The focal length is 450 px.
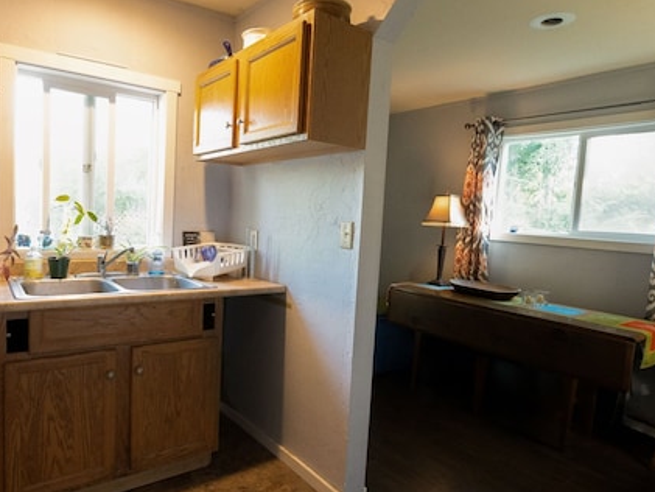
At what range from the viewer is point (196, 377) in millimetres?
2006

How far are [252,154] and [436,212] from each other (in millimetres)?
1974

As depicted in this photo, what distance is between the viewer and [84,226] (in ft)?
7.58

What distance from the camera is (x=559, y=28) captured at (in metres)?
2.63

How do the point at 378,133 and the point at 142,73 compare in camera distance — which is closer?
the point at 378,133

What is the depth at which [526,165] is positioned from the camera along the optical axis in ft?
12.4

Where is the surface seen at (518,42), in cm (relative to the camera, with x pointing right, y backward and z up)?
(108, -282, 117)

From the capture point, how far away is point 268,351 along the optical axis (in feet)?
7.83

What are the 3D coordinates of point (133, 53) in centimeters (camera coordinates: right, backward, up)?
(-105, -233, 103)

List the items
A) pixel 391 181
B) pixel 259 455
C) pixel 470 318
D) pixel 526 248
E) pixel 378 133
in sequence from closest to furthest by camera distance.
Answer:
1. pixel 378 133
2. pixel 259 455
3. pixel 470 318
4. pixel 526 248
5. pixel 391 181

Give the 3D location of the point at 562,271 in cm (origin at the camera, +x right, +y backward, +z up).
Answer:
(163, -346, -19)

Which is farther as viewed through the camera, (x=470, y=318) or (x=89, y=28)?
(x=470, y=318)

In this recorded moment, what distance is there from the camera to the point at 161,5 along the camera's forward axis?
7.90 feet

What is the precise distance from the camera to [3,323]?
1.50 metres

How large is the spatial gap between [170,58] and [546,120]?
2.68 m

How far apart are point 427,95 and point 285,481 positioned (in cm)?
316

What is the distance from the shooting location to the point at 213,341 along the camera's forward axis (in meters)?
2.05

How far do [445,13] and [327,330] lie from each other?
1.74 meters

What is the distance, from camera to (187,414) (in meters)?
1.99

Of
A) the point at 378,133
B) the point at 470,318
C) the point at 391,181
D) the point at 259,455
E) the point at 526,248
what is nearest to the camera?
the point at 378,133

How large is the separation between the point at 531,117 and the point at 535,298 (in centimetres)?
138

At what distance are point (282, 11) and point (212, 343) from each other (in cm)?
169

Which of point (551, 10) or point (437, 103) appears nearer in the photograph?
point (551, 10)
